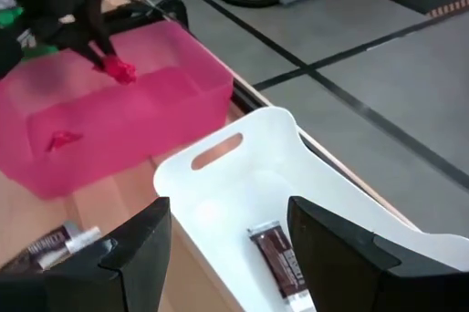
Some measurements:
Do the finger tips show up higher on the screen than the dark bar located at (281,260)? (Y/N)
Y

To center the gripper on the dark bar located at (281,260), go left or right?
right

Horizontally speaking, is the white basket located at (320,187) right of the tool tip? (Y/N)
Y

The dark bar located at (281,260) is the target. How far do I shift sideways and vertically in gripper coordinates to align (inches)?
right by 2.0 in and down by 4.2 in

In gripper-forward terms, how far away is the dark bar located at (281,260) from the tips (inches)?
about 4.2 in

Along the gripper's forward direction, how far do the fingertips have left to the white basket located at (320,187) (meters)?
about 0.147 m

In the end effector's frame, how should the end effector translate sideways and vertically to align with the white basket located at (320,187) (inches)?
right by 3.6 in and down by 2.4 in

